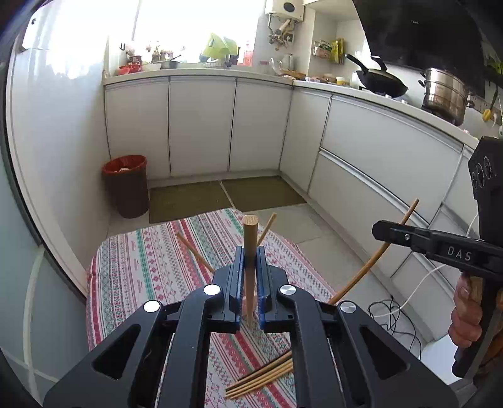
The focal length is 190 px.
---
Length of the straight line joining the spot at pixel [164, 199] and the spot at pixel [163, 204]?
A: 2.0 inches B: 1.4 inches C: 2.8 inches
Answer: A
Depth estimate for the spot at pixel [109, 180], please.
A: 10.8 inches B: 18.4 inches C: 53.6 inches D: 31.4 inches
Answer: D
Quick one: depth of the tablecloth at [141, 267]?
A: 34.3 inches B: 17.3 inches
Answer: B
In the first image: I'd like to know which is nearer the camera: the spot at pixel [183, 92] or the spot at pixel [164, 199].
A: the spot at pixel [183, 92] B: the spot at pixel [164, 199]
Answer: A
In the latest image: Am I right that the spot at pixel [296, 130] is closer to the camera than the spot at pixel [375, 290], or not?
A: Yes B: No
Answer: B
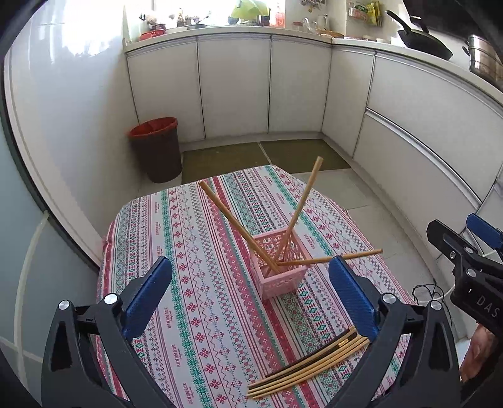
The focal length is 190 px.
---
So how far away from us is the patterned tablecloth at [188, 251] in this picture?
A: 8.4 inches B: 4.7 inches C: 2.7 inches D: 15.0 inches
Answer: D
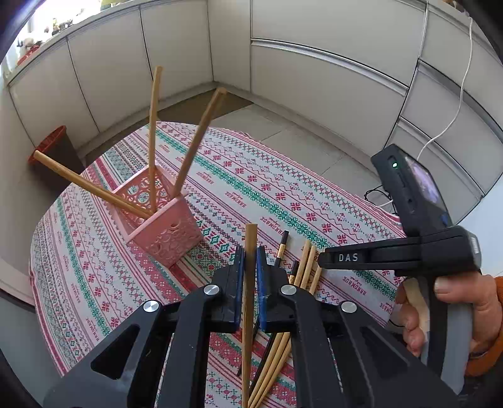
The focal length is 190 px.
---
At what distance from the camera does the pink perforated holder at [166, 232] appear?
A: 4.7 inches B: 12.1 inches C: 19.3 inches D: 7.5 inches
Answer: D
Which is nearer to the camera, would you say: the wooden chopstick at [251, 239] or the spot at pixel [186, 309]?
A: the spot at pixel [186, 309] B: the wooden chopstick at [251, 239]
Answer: A
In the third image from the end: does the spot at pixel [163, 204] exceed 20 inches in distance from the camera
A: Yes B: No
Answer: A
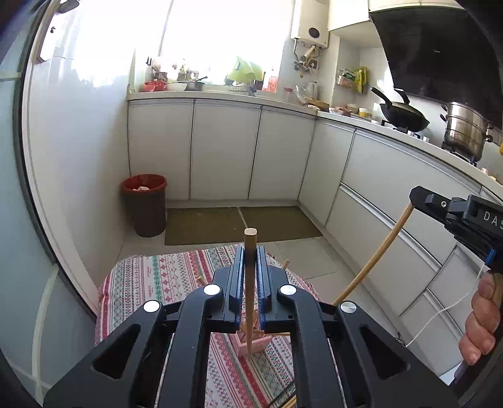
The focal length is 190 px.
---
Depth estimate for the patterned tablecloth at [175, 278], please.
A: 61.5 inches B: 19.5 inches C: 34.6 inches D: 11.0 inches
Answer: B
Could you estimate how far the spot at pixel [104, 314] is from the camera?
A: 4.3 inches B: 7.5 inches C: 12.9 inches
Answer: C
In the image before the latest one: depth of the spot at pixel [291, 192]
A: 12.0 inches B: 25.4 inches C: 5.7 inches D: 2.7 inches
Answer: A
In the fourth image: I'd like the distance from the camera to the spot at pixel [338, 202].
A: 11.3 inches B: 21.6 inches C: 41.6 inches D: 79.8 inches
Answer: C
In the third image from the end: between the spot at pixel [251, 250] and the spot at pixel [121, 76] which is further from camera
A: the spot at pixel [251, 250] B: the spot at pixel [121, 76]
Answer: B
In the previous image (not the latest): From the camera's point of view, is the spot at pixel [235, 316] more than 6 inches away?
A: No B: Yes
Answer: A
